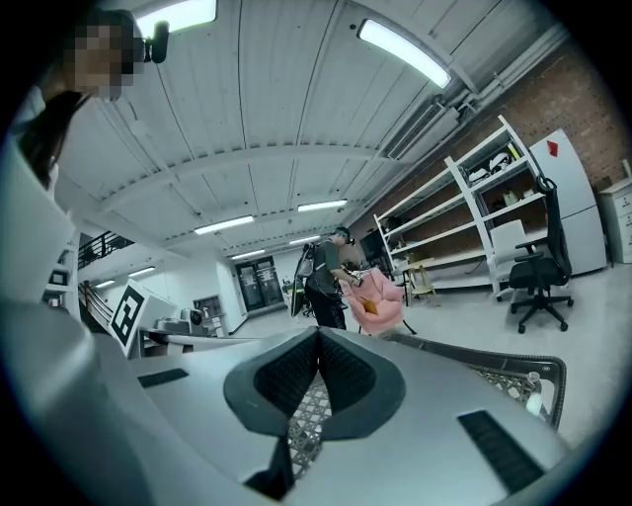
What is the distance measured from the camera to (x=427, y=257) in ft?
9.641

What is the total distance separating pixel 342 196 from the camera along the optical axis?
12.999 feet

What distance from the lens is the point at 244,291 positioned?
16.497ft

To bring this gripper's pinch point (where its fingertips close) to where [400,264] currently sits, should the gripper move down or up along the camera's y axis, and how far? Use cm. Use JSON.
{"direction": "down", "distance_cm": 15.1}

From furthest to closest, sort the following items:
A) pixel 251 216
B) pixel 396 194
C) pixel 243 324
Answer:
pixel 243 324 > pixel 396 194 > pixel 251 216

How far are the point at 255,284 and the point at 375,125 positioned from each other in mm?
5598

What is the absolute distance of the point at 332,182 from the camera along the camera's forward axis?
324.0 cm

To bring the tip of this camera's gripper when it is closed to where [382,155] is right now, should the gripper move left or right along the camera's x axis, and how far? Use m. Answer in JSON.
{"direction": "right", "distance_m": 1.229}

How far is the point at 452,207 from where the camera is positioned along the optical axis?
6.942 ft

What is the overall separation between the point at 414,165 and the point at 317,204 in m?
2.300

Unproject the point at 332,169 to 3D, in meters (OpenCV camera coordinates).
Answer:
(0.277, -1.737, 2.783)

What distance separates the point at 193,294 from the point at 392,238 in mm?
6010

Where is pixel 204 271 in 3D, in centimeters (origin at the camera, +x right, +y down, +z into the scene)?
(-362.9, 52.5, 407.2)

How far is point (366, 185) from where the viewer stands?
3723 mm

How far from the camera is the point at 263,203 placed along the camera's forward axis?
3.190 metres

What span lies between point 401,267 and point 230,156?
3.514 m

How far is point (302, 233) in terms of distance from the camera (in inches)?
217.37

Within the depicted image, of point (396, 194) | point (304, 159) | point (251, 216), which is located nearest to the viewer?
point (304, 159)

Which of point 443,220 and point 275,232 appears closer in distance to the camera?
point 443,220

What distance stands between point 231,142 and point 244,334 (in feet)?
14.448

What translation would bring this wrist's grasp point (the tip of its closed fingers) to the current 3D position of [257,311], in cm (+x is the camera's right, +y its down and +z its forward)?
(-226.7, 205.8, 499.0)

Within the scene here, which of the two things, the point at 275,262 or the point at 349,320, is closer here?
the point at 349,320

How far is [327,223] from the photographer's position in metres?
5.486

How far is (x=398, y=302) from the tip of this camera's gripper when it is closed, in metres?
1.756

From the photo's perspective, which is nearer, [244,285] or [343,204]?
[343,204]

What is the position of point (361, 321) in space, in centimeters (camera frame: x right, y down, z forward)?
(50.1, 77.5, 160.8)

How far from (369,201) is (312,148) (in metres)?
2.852
